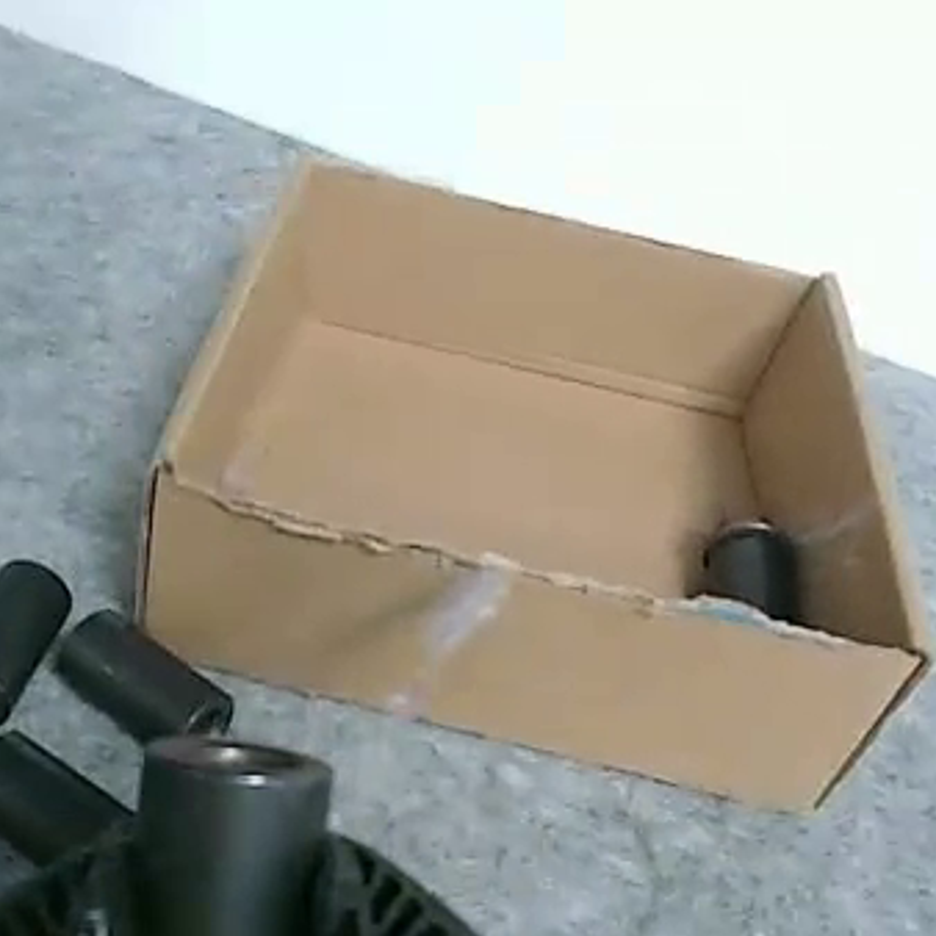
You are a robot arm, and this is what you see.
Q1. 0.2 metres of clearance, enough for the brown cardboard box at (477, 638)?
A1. yes

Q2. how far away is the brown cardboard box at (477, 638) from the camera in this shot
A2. 248 millimetres or so.

